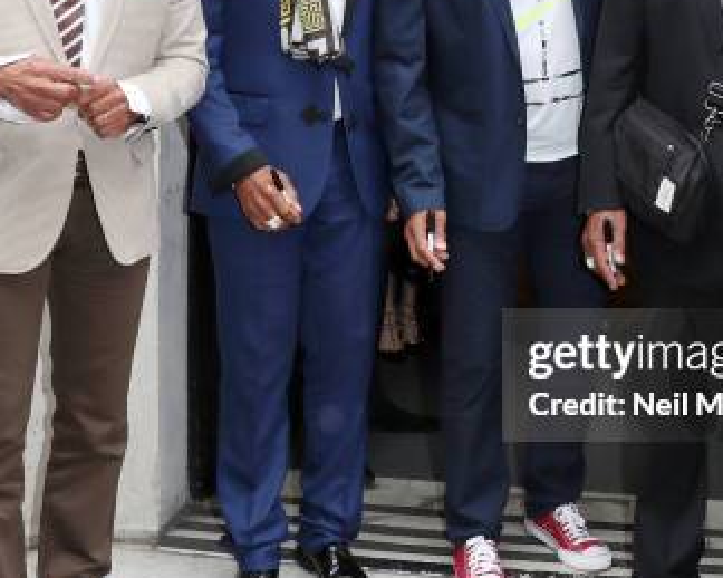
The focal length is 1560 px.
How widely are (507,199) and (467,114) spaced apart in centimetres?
24

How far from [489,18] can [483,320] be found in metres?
0.79

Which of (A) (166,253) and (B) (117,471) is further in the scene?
(A) (166,253)

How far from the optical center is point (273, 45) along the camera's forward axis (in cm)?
374

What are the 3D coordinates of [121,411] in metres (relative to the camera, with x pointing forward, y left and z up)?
(3.69, 0.56, -0.29)

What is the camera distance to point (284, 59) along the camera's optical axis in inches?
148

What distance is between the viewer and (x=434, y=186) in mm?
3855

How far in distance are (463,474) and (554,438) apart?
0.45 meters

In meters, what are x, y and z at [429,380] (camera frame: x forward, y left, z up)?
(6.07, -0.26, -0.35)

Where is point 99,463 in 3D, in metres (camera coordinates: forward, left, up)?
(3.68, 0.61, -0.40)

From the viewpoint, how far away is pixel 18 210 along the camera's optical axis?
3341mm

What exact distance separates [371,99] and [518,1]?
44 centimetres

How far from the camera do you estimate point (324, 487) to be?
4128mm

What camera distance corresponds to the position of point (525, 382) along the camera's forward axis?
172 inches

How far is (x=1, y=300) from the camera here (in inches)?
134

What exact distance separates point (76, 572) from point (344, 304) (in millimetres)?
918

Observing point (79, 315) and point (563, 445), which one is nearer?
point (79, 315)

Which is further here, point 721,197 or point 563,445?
point 563,445

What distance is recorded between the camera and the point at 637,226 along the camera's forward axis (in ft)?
12.4

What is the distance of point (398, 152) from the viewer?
12.6ft

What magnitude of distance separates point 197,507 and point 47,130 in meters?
1.89
